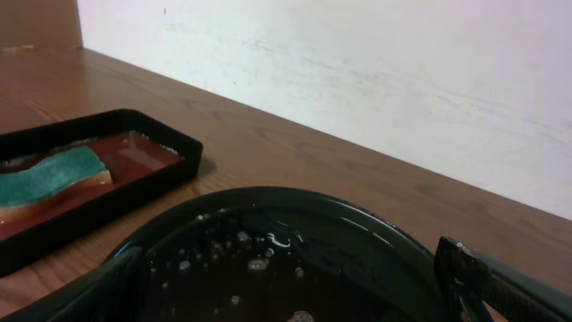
Q: fingertips to the tray seen at 27,244, forward component along the approach axis only? (in cm) Don't use digits.
A: twelve centimetres
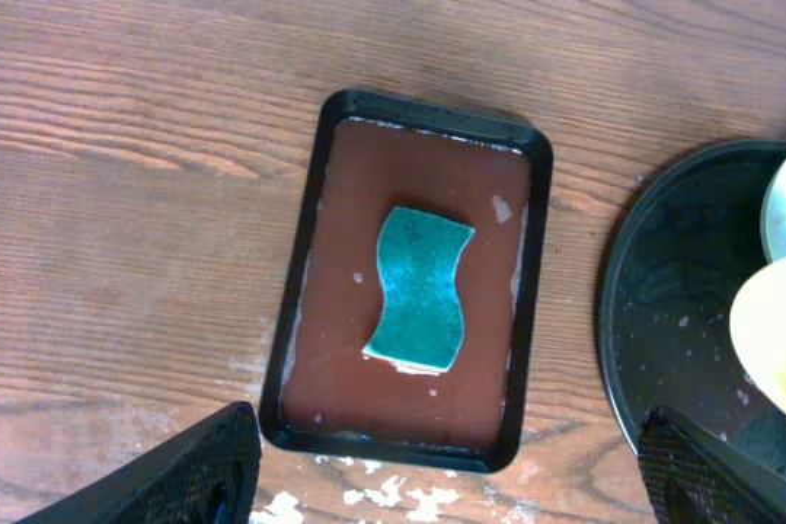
Q: fingertips to the sponge, forward component along the approach axis only? (in cm) Don't use digits.
A: twenty-two centimetres
